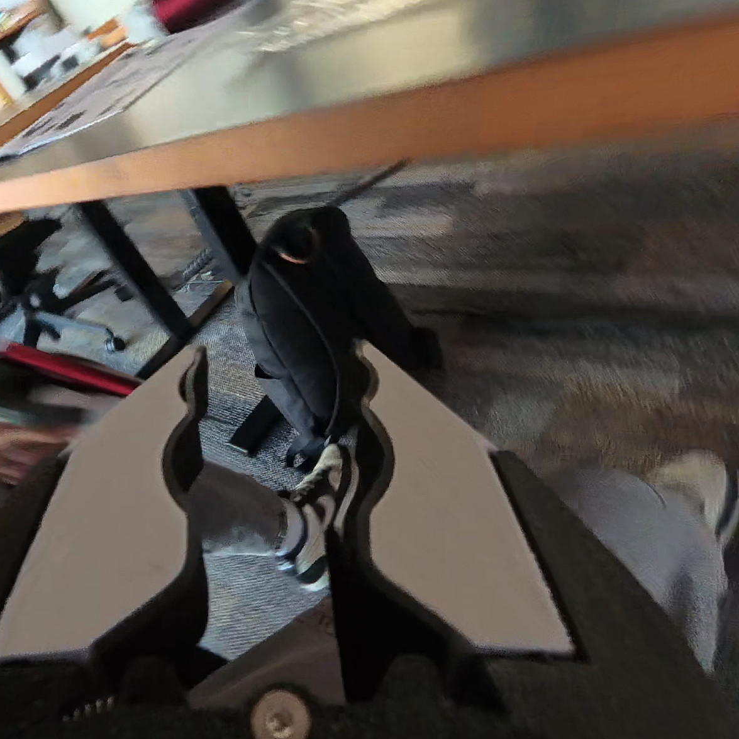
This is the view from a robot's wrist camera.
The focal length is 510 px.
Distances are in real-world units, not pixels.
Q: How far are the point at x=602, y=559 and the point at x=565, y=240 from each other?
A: 1367 millimeters
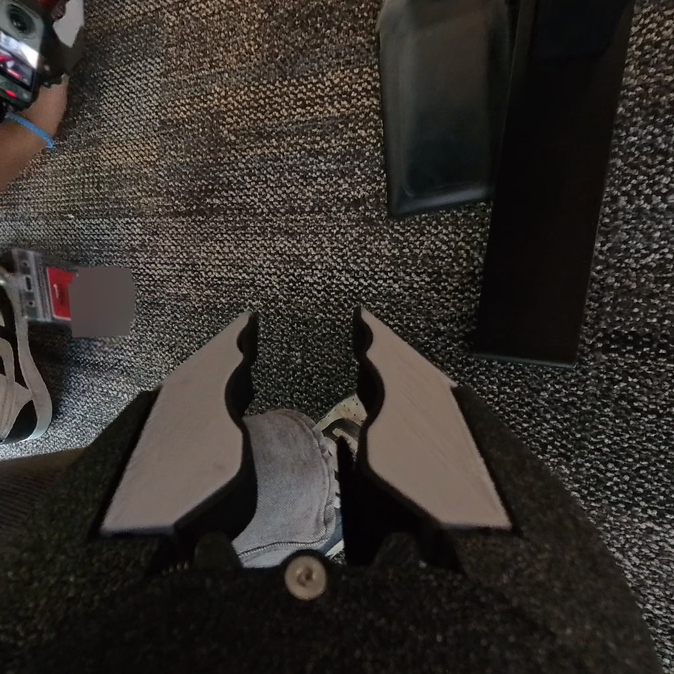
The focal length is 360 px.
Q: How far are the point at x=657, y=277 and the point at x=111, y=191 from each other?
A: 621 millimeters
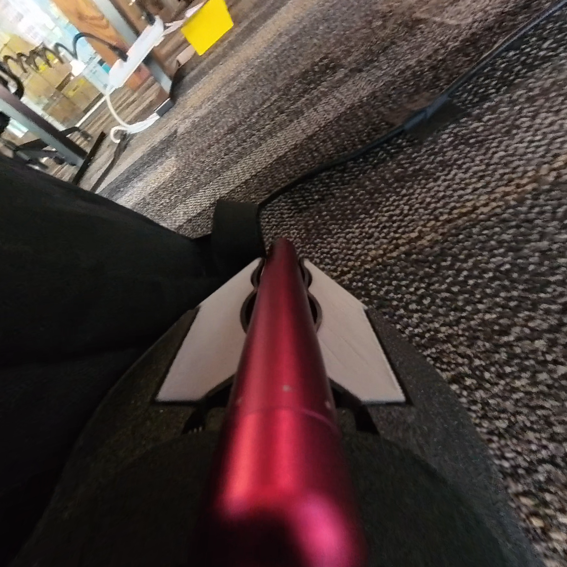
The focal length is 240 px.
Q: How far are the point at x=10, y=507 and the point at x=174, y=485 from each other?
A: 92 millimeters
